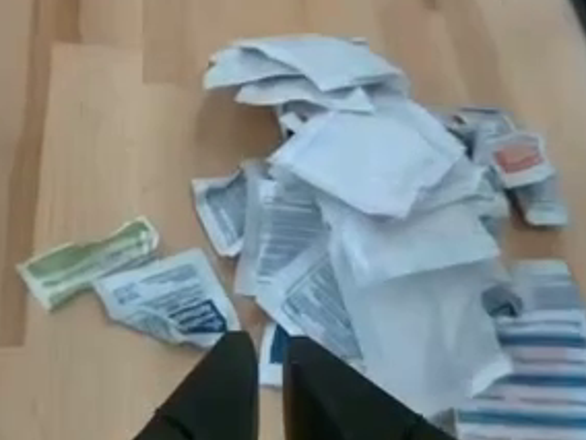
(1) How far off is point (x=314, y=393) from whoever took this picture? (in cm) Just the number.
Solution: 8.4
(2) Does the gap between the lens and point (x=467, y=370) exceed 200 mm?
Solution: yes
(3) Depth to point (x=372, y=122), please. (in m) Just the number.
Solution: 0.277
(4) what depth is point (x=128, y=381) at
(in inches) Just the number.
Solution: 9.6
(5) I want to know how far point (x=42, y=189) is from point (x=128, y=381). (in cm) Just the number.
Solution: 9.1
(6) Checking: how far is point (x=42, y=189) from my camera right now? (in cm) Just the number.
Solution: 27.4
